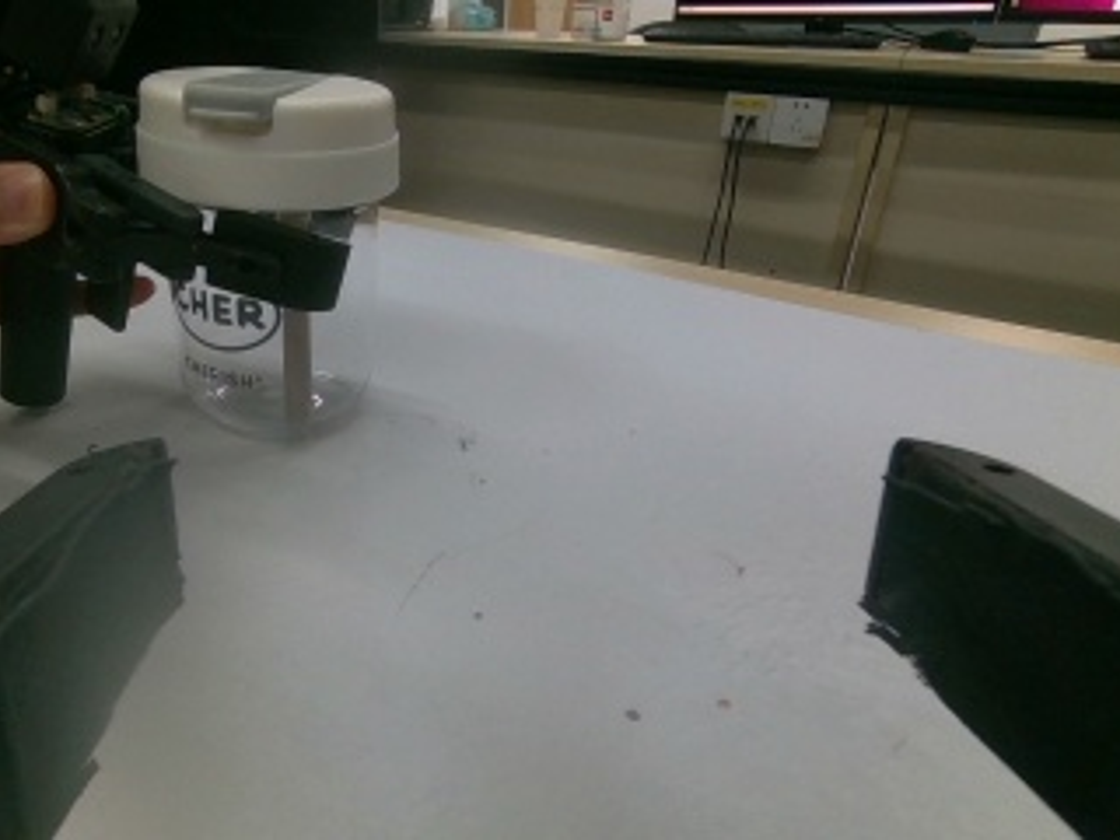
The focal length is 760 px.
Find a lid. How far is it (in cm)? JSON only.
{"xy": [257, 138], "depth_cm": 21.7}
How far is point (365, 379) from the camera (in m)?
0.291
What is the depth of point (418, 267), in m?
0.450
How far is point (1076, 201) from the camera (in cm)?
116.0
